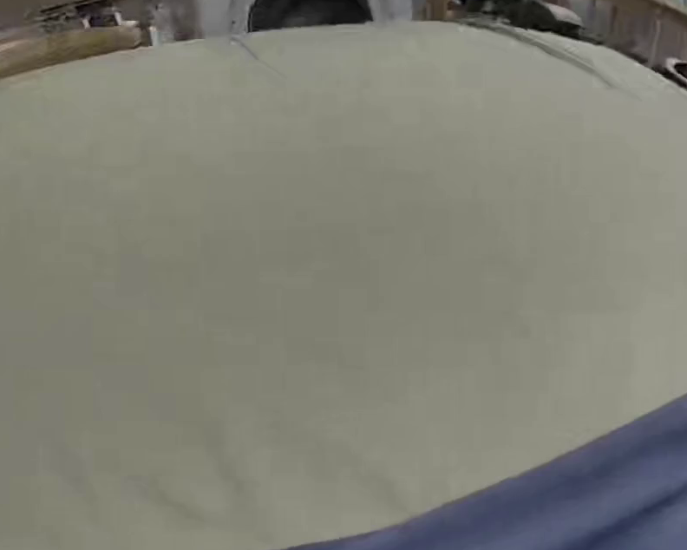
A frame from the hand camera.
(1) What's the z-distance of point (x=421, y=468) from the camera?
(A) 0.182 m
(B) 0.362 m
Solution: A
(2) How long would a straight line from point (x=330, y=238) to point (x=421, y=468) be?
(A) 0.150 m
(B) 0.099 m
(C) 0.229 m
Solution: A
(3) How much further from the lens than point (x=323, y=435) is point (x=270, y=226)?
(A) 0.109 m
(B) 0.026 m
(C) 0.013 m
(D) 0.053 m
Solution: A
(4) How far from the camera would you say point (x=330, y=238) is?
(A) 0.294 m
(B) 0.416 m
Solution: A
